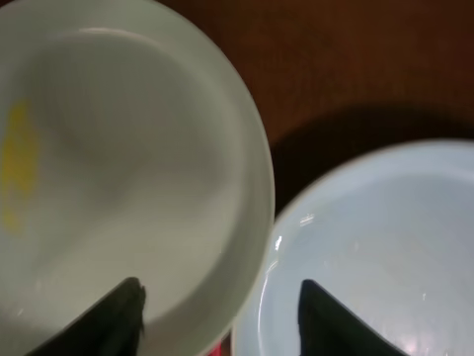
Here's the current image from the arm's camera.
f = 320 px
Relative to the gripper's current aim, how far over and up or down is the mint green plate at 93,168? [mm] A rough figure will do. Format: JSON Positive means right and up. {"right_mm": -66, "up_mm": 5}
What is the projected distance from the fingertips to the pale blue plate at 399,247 along the approach direction? [mm] A rough figure will do. Format: JSON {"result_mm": 68}
Approach-axis distance from fingertips to the mint green plate at 93,168, please. [mm] A rough figure will do. Format: JSON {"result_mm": 83}
is the gripper right of the pale blue plate at 399,247
Format: JSON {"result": false}
